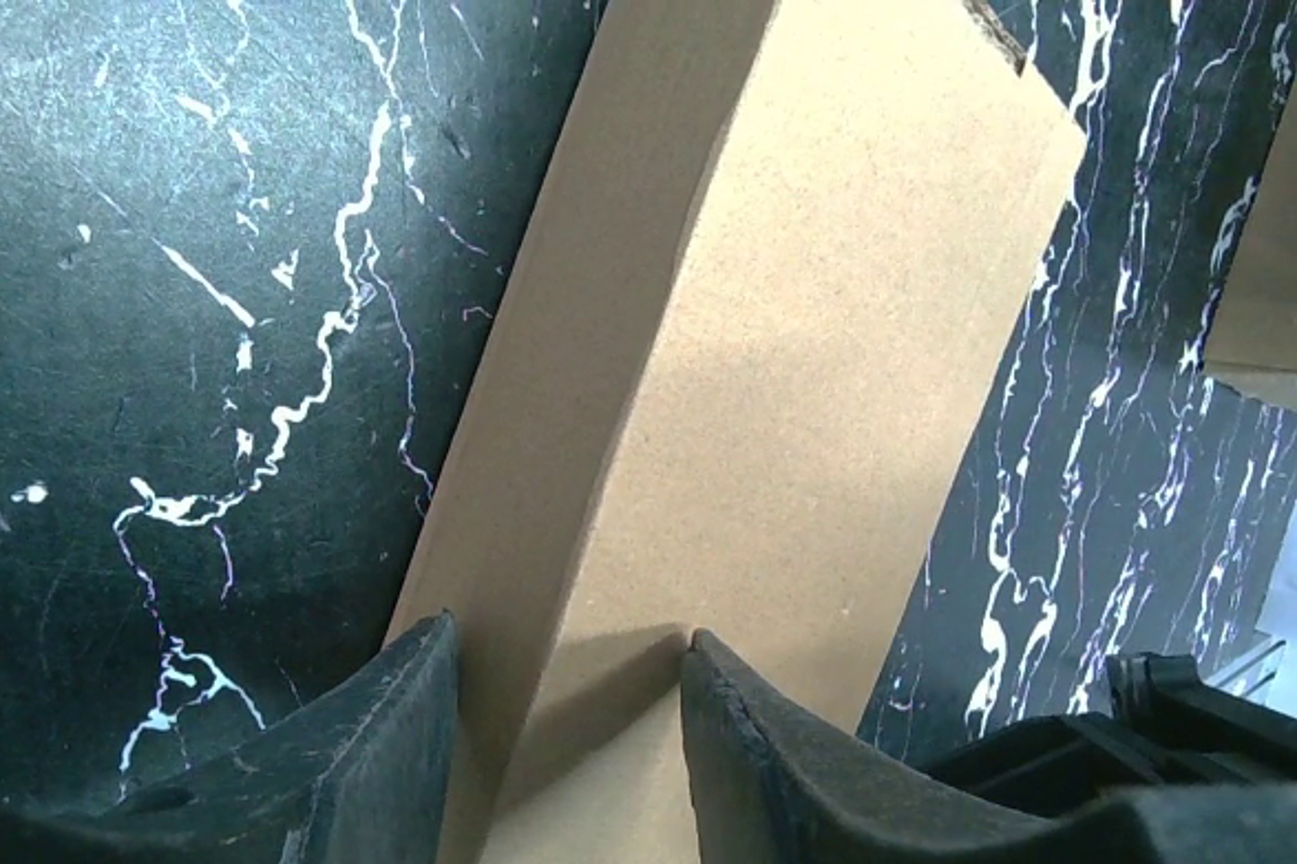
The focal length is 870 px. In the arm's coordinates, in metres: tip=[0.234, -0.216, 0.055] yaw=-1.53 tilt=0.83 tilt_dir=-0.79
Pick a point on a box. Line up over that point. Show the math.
Box: at (796, 215)
Going straight down, the gripper lands at: (565, 645)
Offset right in the image ≈ 0.036 m
Offset up in the image ≈ 0.070 m
Image right, in the arm's axes = (cos(yaw), sin(yaw)) = (cos(-1.53), sin(-1.53)) = (0.041, -0.999)
Image up, in the arm's axes = (-sin(yaw), cos(yaw)) = (0.999, 0.041)
Move = offset right × image right + offset up × image up = 0.036 × (0.041, -0.999) + 0.070 × (0.999, 0.041) = (0.071, -0.033) m
New position = tip + move = (0.234, -0.216) + (0.071, -0.033) = (0.305, -0.249) m
Length of the move = √(0.071² + (-0.033)²) = 0.078 m
Lined up before moving (within 0.02 m)? 0.078 ≥ 0.02, so no
